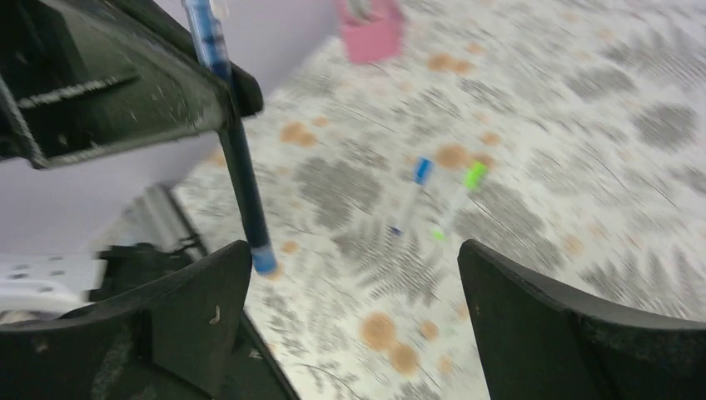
The gripper lines up with the green-capped pen at (x=476, y=171) by moving to the right.
Side of the gripper the dark blue pen at (x=204, y=24) is on (as seen in the image): left
In terms of distance from the viewer, the green-capped pen at (x=476, y=171) is, compared with the dark blue pen at (x=204, y=24), farther.
